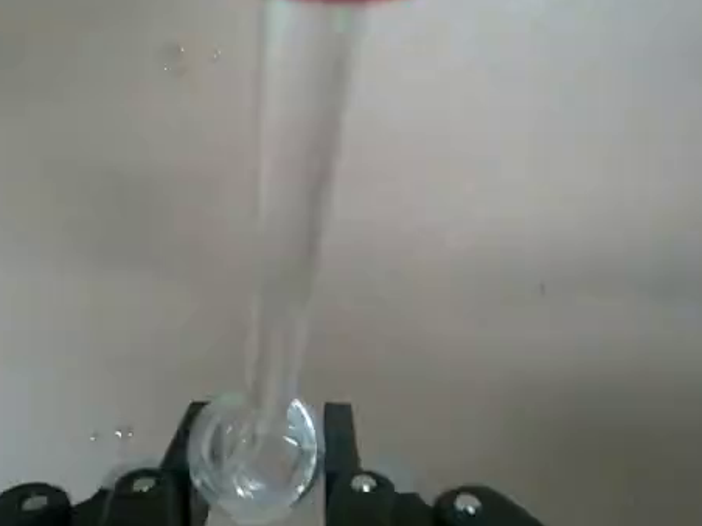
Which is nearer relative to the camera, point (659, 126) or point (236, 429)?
point (236, 429)

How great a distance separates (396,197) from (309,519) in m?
0.162

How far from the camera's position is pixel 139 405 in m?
0.287

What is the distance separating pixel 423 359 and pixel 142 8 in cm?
23.8

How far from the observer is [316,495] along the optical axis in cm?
28.9

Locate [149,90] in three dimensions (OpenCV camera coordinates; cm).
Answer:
(-10.6, -9.1, 30.8)

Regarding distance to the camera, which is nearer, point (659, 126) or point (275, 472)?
point (275, 472)

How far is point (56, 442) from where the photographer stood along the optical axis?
0.281 m

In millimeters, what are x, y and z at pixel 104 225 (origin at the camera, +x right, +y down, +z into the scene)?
(-125, -19, 296)

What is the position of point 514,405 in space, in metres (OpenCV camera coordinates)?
(0.079, 0.070, 0.304)

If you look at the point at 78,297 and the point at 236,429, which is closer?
the point at 236,429

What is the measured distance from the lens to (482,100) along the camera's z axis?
32.3cm

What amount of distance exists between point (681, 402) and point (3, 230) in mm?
349

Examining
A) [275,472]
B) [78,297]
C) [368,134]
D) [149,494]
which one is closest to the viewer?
[149,494]

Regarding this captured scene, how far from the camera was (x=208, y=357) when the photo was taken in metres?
0.293

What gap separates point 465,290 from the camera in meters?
0.309

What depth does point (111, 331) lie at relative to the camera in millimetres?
290

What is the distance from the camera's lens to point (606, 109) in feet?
1.079

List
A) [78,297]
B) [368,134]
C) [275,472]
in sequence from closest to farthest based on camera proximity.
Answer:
1. [275,472]
2. [78,297]
3. [368,134]

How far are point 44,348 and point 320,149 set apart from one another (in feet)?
0.558

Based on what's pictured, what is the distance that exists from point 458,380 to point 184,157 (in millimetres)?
179

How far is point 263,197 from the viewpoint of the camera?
30.4cm

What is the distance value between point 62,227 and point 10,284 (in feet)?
0.126
